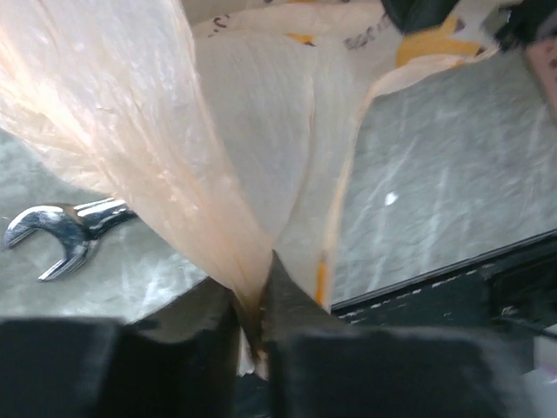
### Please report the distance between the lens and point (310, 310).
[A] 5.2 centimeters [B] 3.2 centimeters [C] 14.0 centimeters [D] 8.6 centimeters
[D] 8.6 centimeters

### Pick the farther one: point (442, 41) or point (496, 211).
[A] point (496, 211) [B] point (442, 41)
[A] point (496, 211)

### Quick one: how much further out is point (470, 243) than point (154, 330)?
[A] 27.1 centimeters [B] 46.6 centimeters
[A] 27.1 centimeters

